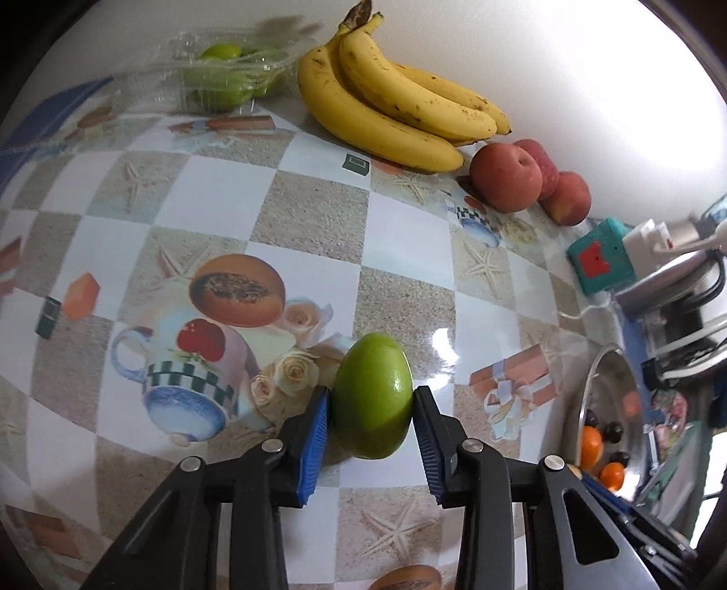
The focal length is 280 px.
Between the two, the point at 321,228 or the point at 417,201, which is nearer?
the point at 321,228

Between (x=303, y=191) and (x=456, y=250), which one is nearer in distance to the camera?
(x=303, y=191)

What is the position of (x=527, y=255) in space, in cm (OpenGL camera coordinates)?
(15.6, 6.3, -23.7)

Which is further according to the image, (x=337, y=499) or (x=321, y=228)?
(x=321, y=228)

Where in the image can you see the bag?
[222,72]

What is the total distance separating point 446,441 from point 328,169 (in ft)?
0.61

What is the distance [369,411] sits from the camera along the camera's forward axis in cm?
10.0

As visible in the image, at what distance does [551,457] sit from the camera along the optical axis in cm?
6.4

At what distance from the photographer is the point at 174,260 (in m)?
0.12

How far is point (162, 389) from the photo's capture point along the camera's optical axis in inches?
4.13

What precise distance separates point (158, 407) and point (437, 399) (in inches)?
5.95

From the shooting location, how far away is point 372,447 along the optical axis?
0.10 metres

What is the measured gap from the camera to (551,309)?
225mm

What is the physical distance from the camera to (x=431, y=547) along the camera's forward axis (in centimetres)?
12.3

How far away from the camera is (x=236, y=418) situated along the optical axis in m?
0.12

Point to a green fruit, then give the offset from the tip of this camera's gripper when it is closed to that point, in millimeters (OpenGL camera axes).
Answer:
(371, 396), offset (2, 6, 30)

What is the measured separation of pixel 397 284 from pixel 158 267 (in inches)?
5.55

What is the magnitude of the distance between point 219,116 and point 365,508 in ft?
0.99

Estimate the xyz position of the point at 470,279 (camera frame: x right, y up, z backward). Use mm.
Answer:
(74, 29, -192)
